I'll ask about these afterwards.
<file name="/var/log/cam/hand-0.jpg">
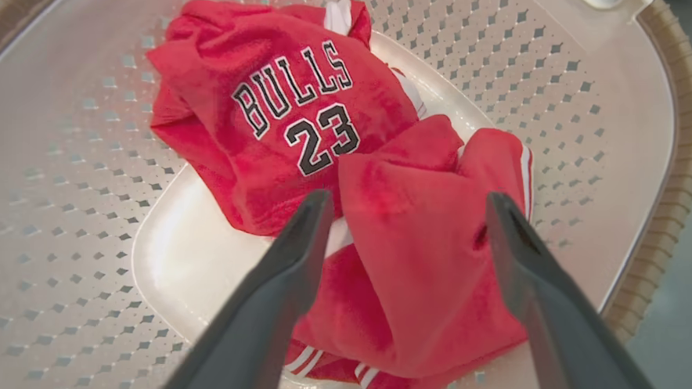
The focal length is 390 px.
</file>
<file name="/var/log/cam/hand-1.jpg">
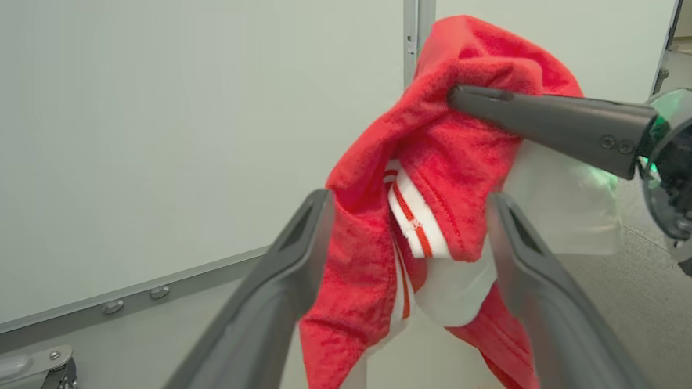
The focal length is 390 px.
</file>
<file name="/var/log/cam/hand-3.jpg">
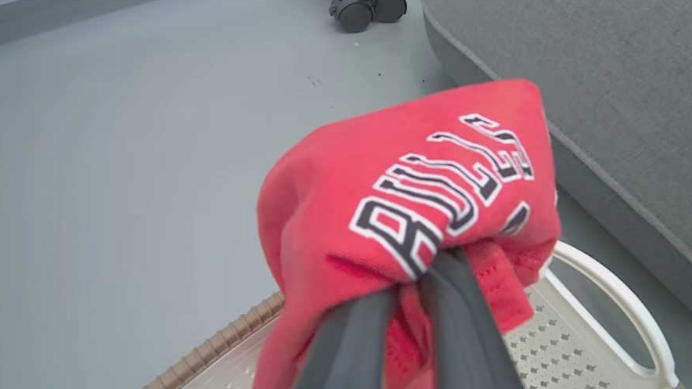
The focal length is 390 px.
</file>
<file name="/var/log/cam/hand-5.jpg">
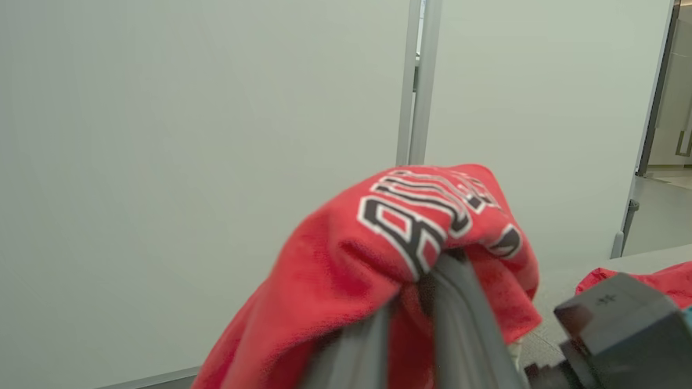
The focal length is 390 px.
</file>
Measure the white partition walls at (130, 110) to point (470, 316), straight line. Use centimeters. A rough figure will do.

73

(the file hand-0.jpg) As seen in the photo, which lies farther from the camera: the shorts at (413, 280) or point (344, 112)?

point (344, 112)

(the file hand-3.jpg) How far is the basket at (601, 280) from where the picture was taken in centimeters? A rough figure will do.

21

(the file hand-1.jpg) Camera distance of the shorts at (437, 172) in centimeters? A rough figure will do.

17

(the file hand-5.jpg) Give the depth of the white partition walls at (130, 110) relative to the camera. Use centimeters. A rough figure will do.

67

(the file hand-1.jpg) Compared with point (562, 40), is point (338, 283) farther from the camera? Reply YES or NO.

NO

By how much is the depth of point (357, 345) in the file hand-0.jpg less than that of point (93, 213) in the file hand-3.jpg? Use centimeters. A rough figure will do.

25

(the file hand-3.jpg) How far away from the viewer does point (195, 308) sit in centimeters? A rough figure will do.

37

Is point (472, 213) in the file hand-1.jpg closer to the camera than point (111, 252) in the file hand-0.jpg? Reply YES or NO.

YES

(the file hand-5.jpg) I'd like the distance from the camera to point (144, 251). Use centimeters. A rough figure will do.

74

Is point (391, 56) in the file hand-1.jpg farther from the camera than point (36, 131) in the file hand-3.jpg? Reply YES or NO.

YES

